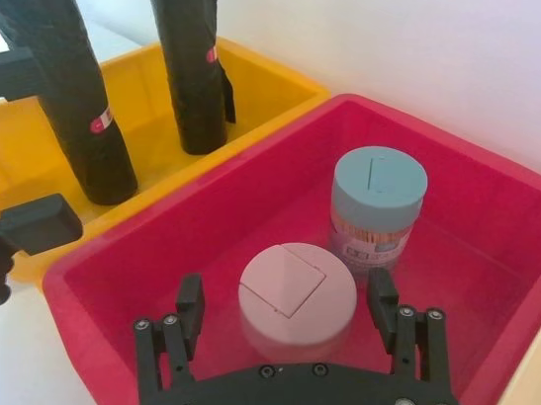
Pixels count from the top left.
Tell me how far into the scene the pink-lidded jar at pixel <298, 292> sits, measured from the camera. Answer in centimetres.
around 15.8 centimetres
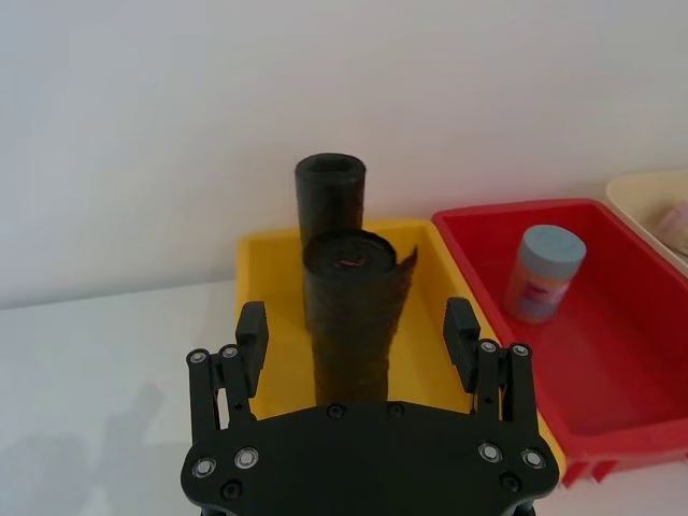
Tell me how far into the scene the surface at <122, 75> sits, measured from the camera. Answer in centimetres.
around 31.1 centimetres
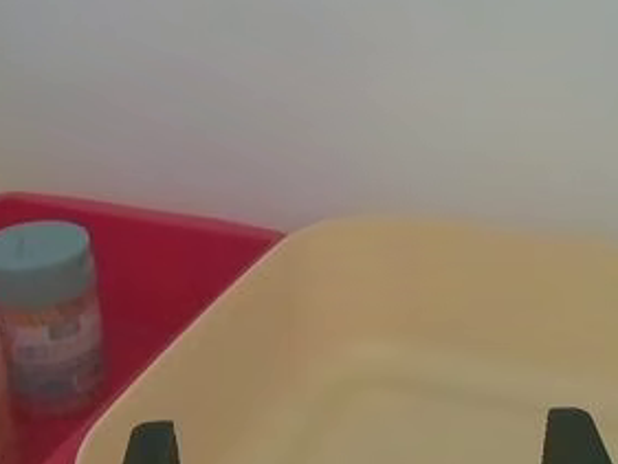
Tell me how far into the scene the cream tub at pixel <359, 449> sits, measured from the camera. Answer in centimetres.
around 38.6 centimetres
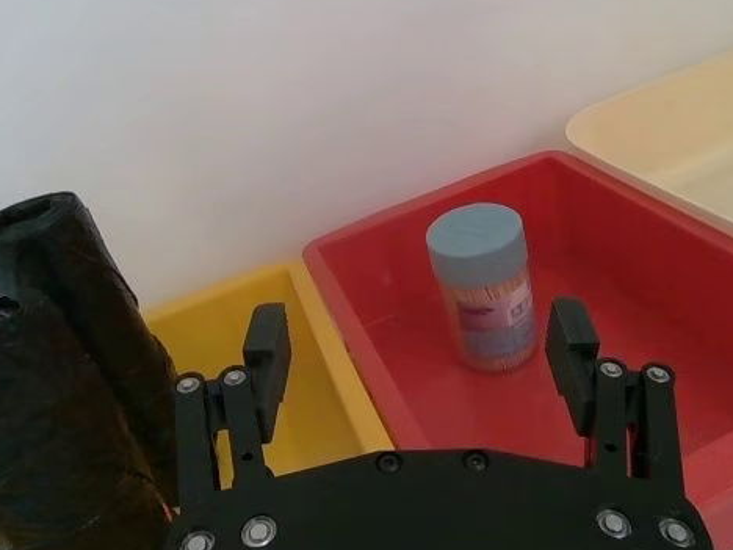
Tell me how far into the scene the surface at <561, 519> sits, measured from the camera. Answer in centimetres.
around 10.5 centimetres
